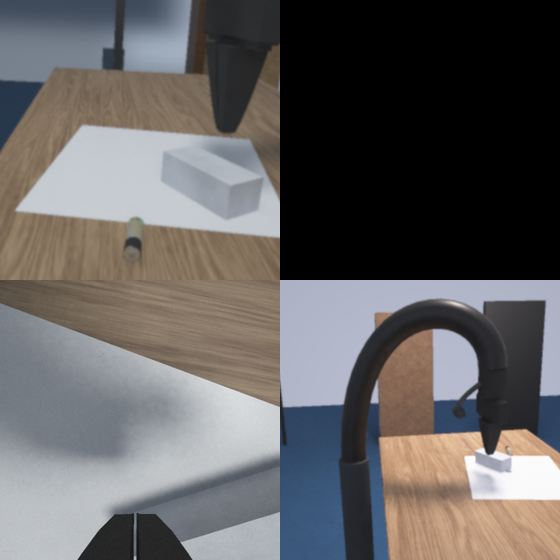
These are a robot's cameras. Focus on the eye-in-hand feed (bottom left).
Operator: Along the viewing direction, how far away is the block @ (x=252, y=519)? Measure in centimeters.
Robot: 16.2 cm
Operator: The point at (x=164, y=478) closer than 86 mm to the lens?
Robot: No
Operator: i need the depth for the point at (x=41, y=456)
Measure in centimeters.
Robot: 18.8 cm
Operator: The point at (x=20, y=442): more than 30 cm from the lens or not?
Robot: No
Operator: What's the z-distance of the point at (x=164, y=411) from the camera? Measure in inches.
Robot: 7.1 in
